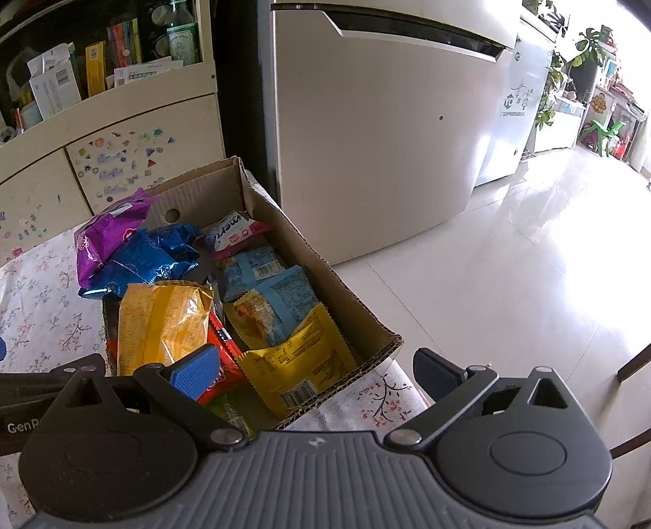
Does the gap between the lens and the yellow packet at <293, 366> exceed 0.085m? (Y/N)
Y
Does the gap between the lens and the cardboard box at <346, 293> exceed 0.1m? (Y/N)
Y
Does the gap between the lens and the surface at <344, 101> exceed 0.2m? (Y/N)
Y
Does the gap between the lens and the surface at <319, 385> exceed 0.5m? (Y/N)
N
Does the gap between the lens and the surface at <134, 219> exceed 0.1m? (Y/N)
Y
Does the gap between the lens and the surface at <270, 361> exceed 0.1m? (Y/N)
Y
